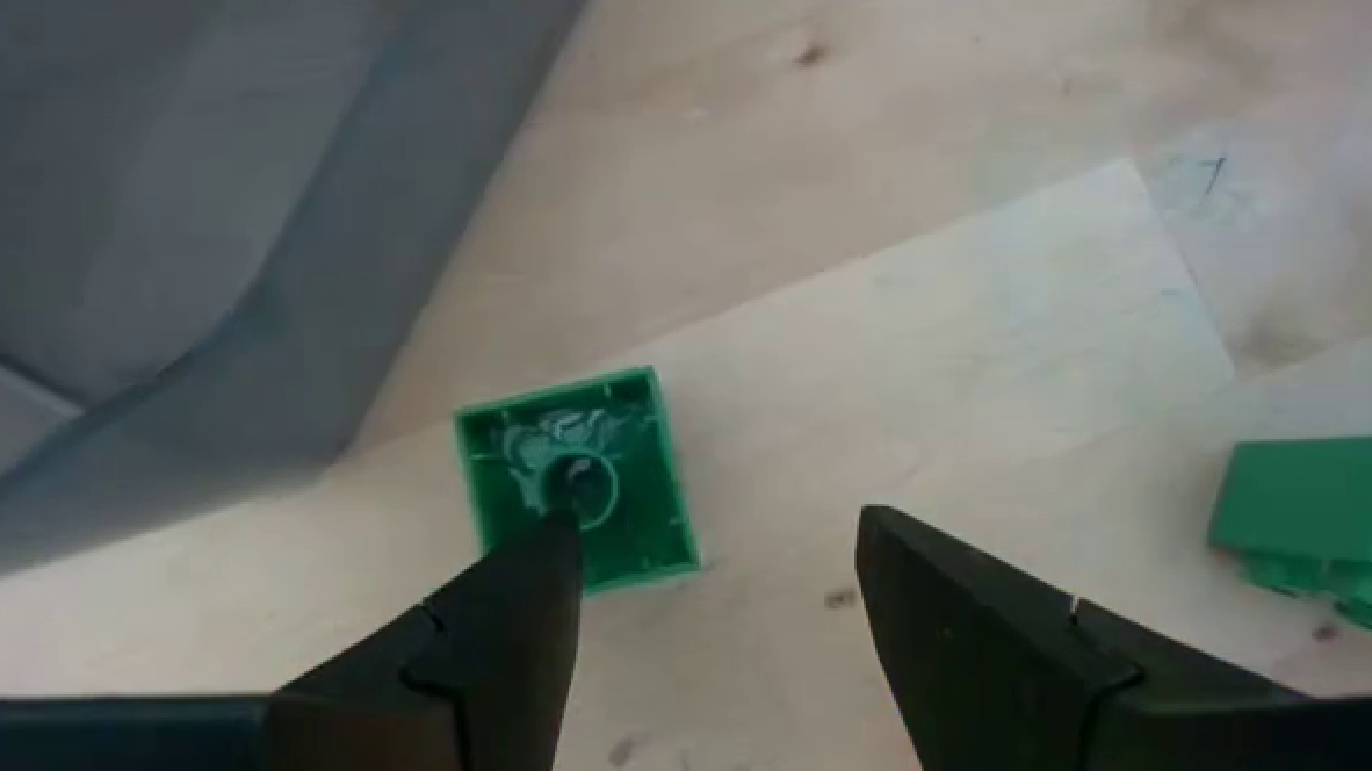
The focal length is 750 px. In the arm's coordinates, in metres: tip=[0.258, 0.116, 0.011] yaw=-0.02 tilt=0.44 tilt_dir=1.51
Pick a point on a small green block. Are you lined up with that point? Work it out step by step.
Small green block: pixel (576, 479)
Where the gripper would land: (702, 522)
Gap right in the picture: about -0.020 m
Gap up in the picture: about 0.008 m
Picture right, in the arm's axes = (cos(yaw), sin(yaw)) = (cos(-0.02), sin(-0.02)) = (1.000, -0.020)
Picture up, in the arm's axes = (-sin(yaw), cos(yaw)) = (0.020, 1.000)
Move = gap right * picture right + gap up * picture up = -0.020 * (1.000, -0.020) + 0.008 * (0.020, 1.000) = (-0.020, 0.008) m
Target = tip + move = (0.258, 0.116) + (-0.020, 0.008) = (0.238, 0.124) m
Distance to move = sqrt((-0.020)^2 + 0.008^2) = 0.022 m
Lined up (within 0.02 m)? 0.022 >= 0.02, so no
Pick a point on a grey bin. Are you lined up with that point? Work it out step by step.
Grey bin: pixel (172, 184)
Where the gripper would land: (702, 522)
Gap right in the picture: about -0.095 m
Gap up in the picture: about 0.060 m
Picture right, in the arm's axes = (cos(yaw), sin(yaw)) = (cos(-0.02), sin(-0.02)) = (1.000, -0.020)
Picture up, in the arm's axes = (-sin(yaw), cos(yaw)) = (0.020, 1.000)
Move = gap right * picture right + gap up * picture up = -0.095 * (1.000, -0.020) + 0.060 * (0.020, 1.000) = (-0.094, 0.062) m
Target = tip + move = (0.258, 0.116) + (-0.094, 0.062) = (0.164, 0.178) m
Distance to move = sqrt((-0.094)^2 + 0.062^2) = 0.113 m
Lined up (within 0.02 m)? 0.113 >= 0.02, so no
